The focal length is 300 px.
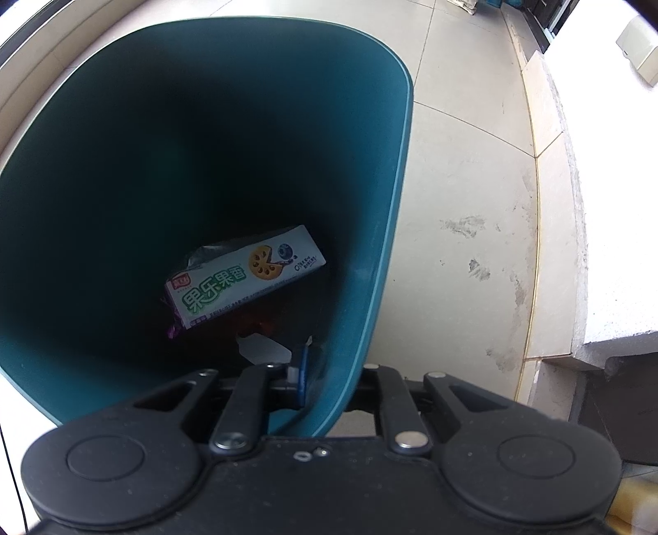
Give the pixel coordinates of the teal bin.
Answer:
[383, 247]

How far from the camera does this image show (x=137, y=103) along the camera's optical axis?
17.5 cm

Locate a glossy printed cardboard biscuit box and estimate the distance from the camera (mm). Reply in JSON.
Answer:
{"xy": [243, 278], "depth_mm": 300}

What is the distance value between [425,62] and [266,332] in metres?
0.64

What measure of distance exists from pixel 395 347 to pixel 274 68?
0.32 metres

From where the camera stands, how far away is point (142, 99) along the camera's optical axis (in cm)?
17.5

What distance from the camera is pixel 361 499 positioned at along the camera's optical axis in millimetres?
42

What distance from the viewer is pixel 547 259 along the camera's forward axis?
0.38 meters

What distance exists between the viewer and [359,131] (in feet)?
0.59

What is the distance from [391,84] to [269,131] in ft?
0.42

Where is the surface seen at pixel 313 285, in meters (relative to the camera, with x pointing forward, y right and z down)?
(0.344, -0.010, 0.010)

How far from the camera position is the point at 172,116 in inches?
8.10

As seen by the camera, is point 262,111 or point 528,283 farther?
point 528,283

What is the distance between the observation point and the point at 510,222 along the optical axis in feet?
1.38

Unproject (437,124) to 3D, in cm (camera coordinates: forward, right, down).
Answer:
(46.7, 20.5, -26.9)

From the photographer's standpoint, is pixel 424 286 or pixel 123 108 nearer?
pixel 123 108

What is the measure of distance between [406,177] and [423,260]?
13.0 centimetres

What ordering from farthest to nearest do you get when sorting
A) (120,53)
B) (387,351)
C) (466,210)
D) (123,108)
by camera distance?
(466,210)
(387,351)
(123,108)
(120,53)

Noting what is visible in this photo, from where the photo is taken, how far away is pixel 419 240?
0.40 meters
